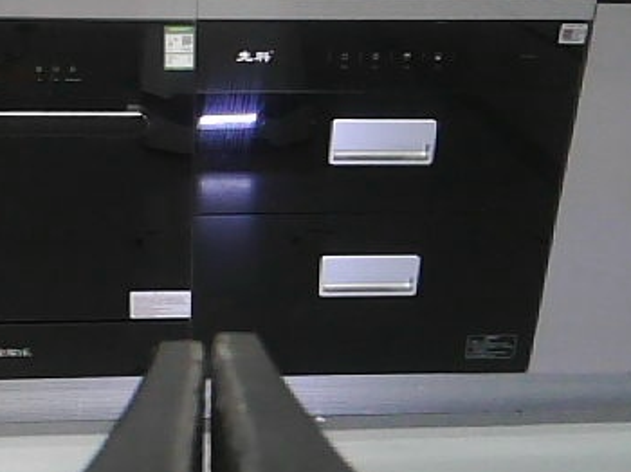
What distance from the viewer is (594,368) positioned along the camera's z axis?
1677 mm

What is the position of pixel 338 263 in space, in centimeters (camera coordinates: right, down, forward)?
(3.6, 4.6, 149.6)

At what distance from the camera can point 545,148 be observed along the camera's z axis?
1461 millimetres

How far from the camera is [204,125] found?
4.397 ft

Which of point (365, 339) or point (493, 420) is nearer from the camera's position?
point (365, 339)

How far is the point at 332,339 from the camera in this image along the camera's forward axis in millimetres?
1563

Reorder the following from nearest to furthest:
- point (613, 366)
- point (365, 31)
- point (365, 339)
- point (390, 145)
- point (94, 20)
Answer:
point (94, 20)
point (365, 31)
point (390, 145)
point (365, 339)
point (613, 366)

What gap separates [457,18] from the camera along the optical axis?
52.65 inches

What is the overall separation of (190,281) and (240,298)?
0.091 metres

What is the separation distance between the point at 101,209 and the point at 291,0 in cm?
43.2

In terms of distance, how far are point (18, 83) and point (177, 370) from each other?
1247 mm

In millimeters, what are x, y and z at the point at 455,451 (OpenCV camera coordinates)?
(234, 367, 1615)

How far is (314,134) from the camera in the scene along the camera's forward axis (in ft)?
4.535

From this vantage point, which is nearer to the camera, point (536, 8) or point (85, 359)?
point (536, 8)

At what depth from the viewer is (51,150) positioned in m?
1.306

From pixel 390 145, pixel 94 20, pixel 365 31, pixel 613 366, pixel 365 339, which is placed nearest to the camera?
pixel 94 20

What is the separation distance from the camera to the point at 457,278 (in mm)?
1545

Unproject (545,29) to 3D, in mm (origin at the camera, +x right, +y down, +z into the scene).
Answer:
(337, -307, 1369)

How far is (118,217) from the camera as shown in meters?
1.381

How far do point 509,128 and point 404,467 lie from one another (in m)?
0.587

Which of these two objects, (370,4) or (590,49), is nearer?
(370,4)

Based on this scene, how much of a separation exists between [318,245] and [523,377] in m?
0.468

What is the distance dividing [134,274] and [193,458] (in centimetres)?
137.6
